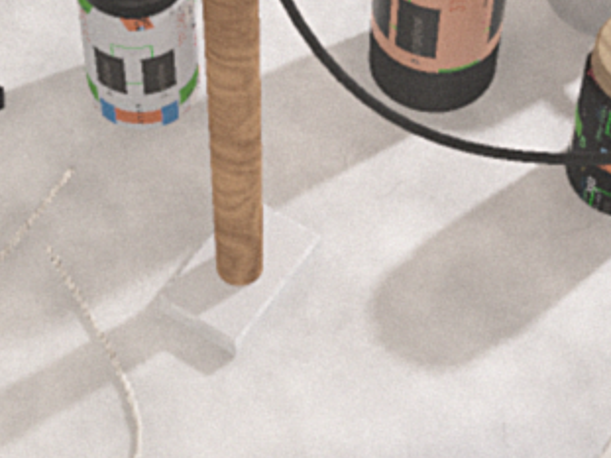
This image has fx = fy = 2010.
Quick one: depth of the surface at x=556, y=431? The surface at x=556, y=431 appears at a camera distance of 1064 mm.
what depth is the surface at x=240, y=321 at In this image, the depth of the surface at x=240, y=321 is roughly 1080 mm.
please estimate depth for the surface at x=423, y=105 The z-distance from the camera to the surface at x=423, y=105 is 1167 mm.
